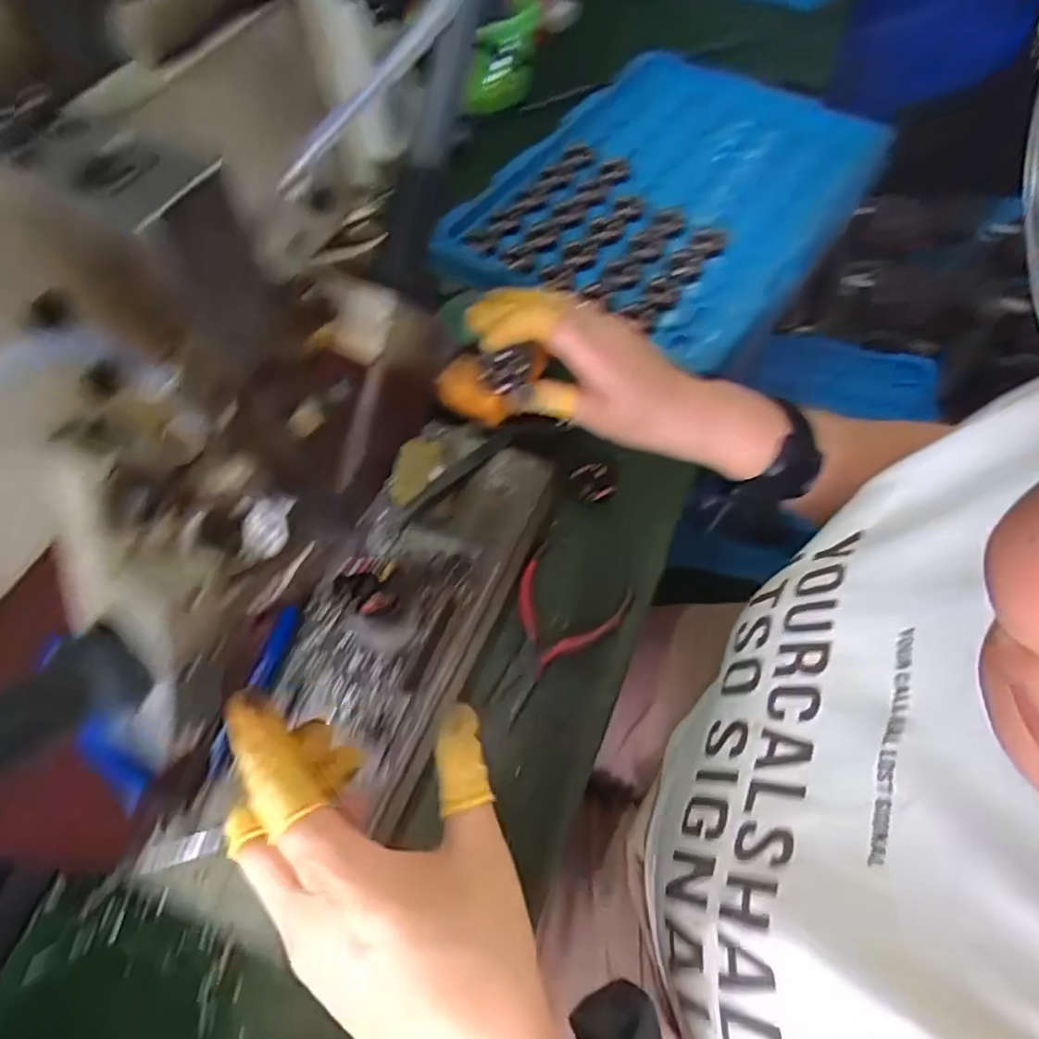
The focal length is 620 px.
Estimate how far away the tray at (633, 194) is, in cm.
56.9
